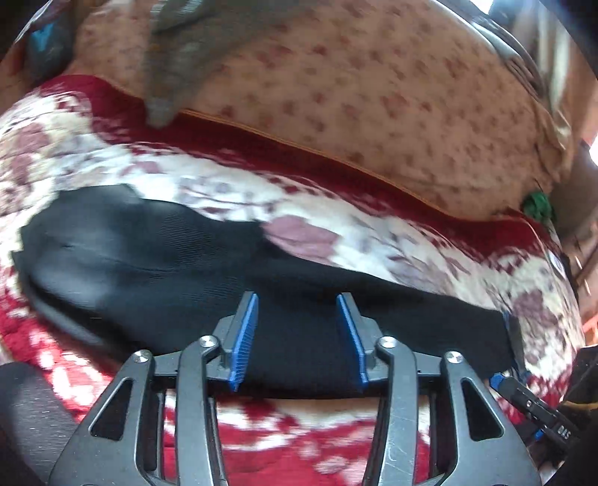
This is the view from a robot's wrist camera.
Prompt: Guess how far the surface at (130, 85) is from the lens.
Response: 308mm.

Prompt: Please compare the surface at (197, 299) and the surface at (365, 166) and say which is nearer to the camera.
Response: The surface at (197, 299).

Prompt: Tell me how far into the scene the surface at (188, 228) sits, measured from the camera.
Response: 182mm.

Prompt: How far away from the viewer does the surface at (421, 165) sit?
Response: 415mm.

